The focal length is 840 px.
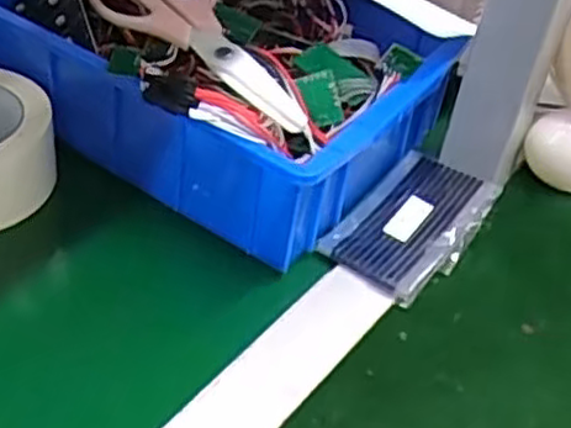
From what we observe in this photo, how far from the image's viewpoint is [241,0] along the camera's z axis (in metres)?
0.560

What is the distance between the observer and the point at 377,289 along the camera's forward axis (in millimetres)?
488

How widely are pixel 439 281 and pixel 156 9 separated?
0.238 m

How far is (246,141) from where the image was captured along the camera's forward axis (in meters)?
0.442

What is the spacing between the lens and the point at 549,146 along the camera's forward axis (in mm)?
561

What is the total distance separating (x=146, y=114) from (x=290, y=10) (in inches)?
5.53

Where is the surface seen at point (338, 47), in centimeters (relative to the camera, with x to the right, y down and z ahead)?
(3.2, -10.3, 52.3)

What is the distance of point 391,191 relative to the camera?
539 millimetres

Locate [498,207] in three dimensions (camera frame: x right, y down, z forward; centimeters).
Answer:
(13.3, -0.4, 54.3)

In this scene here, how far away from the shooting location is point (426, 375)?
0.451m

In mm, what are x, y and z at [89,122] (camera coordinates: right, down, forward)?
(-128, -60, 538)

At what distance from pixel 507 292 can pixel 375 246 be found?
0.078 m

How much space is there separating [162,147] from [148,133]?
0.46 inches

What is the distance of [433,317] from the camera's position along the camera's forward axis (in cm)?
47.9

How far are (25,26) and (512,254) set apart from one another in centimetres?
33.0

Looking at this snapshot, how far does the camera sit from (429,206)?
52.7 centimetres

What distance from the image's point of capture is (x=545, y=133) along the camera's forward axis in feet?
1.818
